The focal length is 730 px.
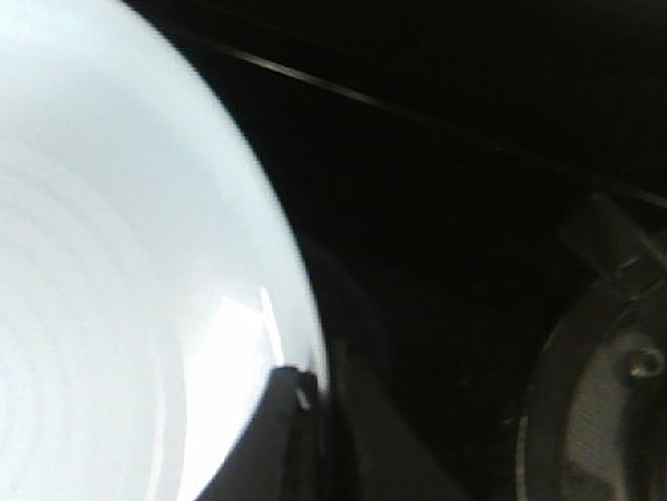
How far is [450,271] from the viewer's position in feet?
0.826

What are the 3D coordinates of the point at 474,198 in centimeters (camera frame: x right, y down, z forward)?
(4.9, -1.8, 25.6)

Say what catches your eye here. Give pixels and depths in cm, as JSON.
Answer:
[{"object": "plate", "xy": [17, 283], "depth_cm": 14.2}]

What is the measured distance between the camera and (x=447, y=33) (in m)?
0.268

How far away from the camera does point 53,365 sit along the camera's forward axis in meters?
0.140

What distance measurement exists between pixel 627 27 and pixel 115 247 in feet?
0.678

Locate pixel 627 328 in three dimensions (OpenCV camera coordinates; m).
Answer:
(0.090, 0.024, 0.233)

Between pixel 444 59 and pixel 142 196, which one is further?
pixel 444 59

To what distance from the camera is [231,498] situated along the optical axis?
78mm

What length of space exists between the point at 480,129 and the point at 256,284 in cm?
15.6

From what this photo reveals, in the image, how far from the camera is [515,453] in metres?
0.242

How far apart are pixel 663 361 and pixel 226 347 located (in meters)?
0.149

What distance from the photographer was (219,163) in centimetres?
13.0

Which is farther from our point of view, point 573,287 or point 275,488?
point 573,287

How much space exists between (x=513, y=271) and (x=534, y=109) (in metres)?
0.058

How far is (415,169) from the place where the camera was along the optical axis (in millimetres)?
260

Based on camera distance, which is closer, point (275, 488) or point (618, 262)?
point (275, 488)

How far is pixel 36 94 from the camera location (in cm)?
13.9
